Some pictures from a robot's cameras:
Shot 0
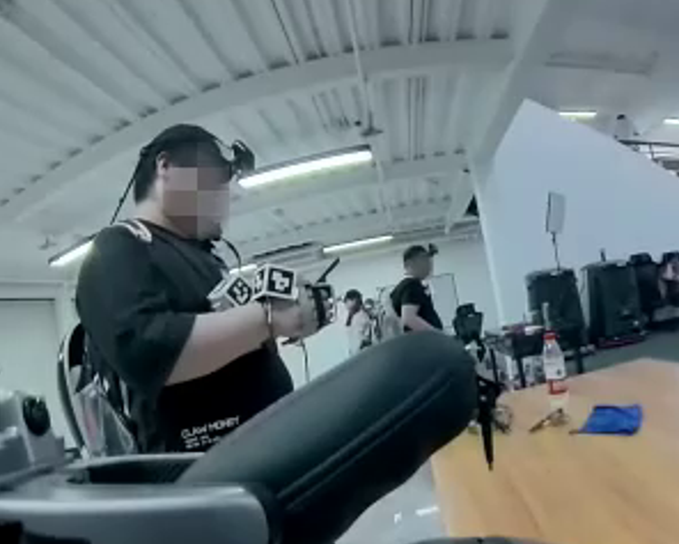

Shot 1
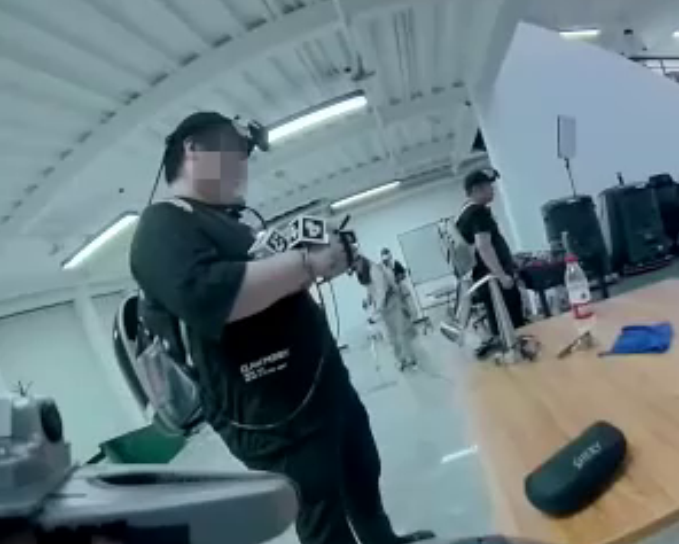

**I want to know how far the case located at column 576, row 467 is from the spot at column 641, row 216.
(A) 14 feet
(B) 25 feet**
A

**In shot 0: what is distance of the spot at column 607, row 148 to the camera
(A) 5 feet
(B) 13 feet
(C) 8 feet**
B

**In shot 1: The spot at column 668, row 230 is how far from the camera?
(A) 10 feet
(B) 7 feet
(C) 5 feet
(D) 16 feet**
A

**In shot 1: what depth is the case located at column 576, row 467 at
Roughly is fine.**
1 foot

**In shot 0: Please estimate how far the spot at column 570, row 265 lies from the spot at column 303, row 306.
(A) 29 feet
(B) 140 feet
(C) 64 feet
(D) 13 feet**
D

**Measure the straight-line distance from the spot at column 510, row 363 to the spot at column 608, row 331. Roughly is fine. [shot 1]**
1 foot

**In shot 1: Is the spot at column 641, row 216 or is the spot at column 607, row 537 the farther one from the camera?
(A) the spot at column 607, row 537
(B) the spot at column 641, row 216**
B

